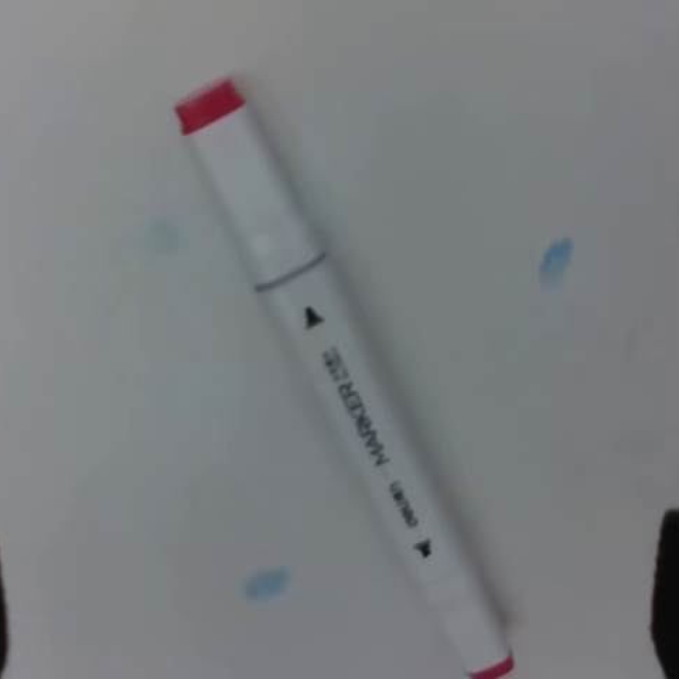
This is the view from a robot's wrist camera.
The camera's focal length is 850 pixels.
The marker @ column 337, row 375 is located 80 mm from the end effector's fingertips.
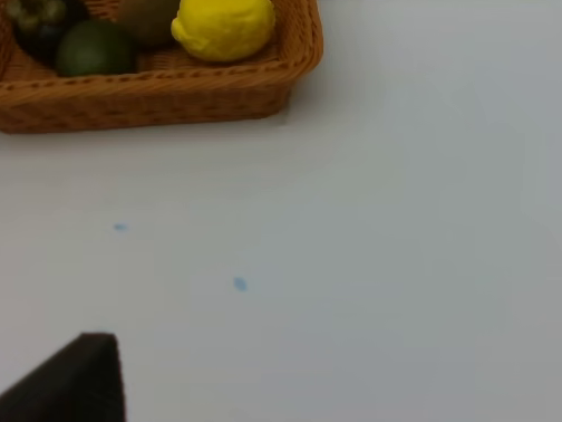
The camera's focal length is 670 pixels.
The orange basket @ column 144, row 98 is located 421 mm from the end effector's fingertips.
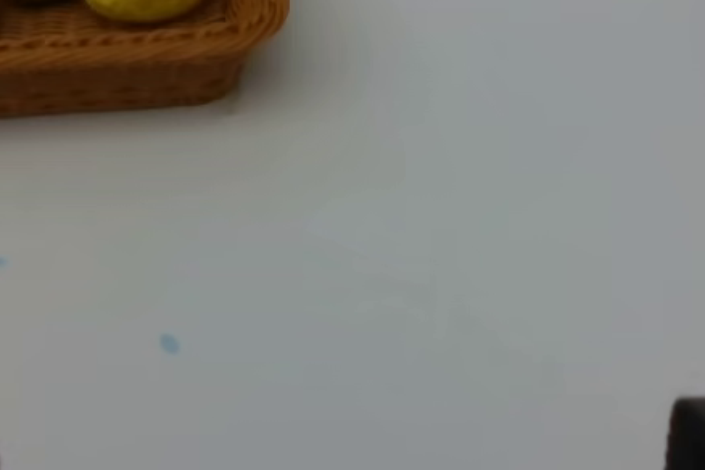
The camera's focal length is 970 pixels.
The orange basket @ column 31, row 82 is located 426 mm from the end effector's fingertips.
